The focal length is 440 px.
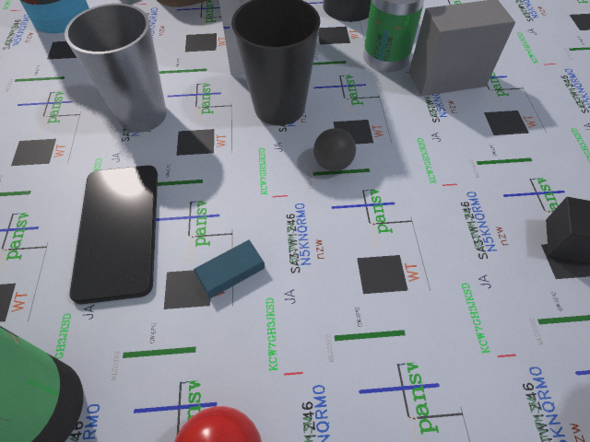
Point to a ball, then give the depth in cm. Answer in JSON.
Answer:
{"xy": [335, 149], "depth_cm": 42.2}

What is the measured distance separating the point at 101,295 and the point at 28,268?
8.3 cm

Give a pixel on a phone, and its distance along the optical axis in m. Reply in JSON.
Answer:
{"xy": [116, 236], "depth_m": 0.406}

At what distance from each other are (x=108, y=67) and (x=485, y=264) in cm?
38.6

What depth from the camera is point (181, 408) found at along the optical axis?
0.334 m

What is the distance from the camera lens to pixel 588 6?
608 millimetres

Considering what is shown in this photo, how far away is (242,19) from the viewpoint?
43.2 centimetres

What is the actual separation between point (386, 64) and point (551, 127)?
19.8 centimetres

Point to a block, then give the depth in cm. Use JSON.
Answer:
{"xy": [229, 269], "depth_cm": 38.1}

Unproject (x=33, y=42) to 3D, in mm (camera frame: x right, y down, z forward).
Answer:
(-339, -231, 570)

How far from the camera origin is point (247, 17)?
1.433ft

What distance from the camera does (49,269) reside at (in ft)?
1.303

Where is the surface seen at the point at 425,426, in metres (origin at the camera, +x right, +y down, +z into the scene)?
(0.097, 0.153, 0.327)

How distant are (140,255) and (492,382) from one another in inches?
12.30

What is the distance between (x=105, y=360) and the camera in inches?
13.92

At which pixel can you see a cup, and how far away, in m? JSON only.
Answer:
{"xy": [277, 66], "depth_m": 0.411}

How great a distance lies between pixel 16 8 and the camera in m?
0.611

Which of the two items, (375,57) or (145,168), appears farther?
(375,57)

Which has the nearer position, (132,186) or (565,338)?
(565,338)

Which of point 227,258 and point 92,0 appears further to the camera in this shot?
point 92,0

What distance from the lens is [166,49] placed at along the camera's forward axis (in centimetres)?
56.2
